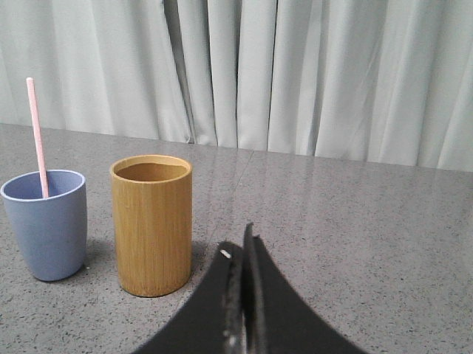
[request] Sorting detections by x ascending, would the blue cup come after or before an object sitting exactly at the image centre?
[reply] before
[request] If the blue cup were pushed directly toward the centre of the photo, which way would it move in the image, left or right?
[reply] right
